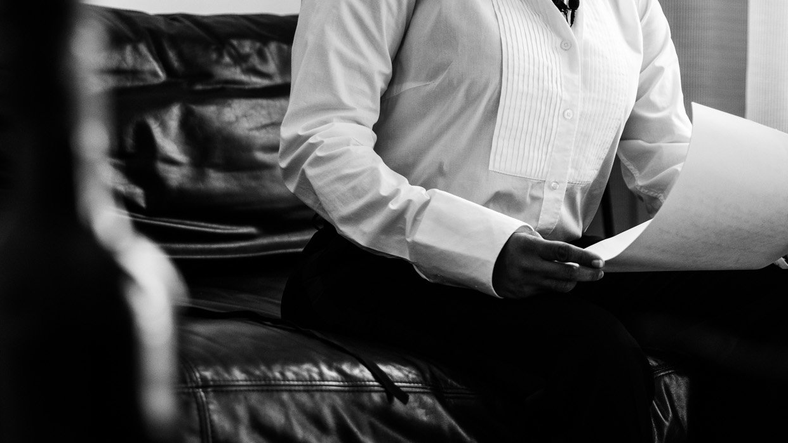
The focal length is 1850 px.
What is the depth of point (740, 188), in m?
1.760
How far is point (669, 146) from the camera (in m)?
2.221
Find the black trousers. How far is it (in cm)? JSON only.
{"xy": [602, 370], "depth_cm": 178.8}
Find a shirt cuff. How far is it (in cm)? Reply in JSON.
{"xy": [460, 242], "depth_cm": 183.0}
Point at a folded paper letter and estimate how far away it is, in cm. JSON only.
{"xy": [741, 199], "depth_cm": 177.3}
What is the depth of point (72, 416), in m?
0.937
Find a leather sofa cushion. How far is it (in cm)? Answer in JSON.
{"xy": [349, 431], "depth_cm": 180.1}
